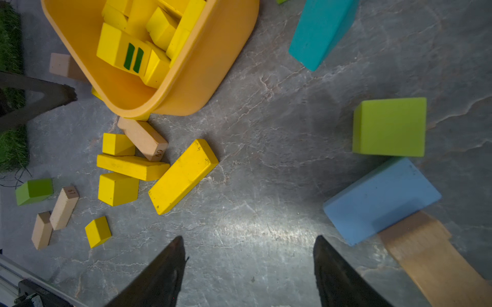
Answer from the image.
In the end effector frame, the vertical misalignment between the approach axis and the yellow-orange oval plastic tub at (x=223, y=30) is 10.4 cm up.
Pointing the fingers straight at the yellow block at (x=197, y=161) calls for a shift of 5.0 cm to the left and 0.2 cm up.
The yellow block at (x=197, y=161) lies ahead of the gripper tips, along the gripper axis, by 8.4 cm.
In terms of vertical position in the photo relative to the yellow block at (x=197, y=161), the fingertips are further down.
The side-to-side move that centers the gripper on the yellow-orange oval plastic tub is 1.9 cm to the left.
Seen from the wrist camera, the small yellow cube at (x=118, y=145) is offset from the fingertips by 15.9 cm to the left.
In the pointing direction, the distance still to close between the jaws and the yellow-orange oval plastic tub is 8.4 cm.
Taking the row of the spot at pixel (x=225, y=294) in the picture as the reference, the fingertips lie above it.
